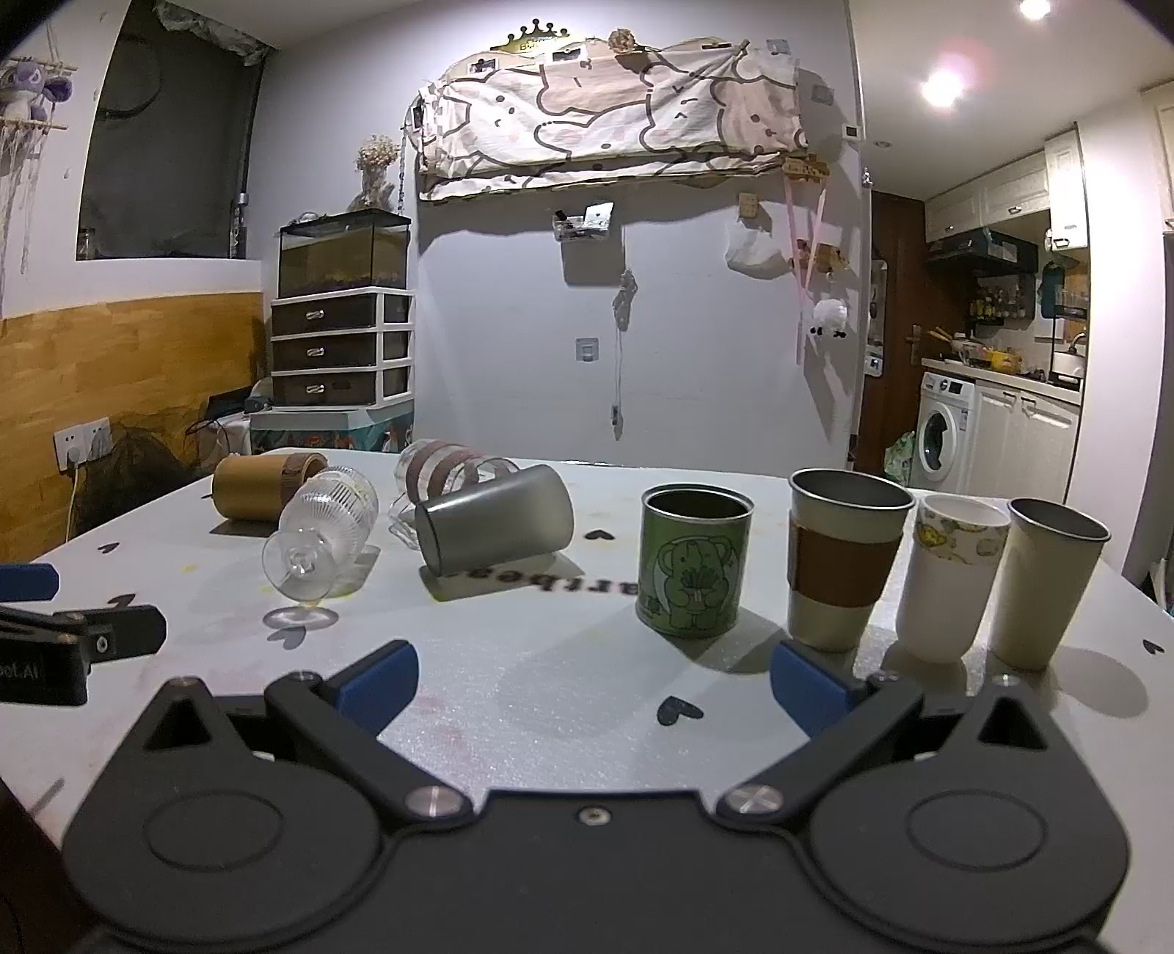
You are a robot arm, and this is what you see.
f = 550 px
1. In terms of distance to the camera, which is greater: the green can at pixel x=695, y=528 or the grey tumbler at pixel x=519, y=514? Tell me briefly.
Farther: the grey tumbler
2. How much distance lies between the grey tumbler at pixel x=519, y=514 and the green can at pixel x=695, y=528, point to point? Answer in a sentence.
My estimate is 150 mm.
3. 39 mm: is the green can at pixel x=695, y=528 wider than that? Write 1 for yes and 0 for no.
1
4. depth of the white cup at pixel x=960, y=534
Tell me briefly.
Maybe 263 mm.
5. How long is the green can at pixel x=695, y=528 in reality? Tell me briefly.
Best guess, 105 mm.
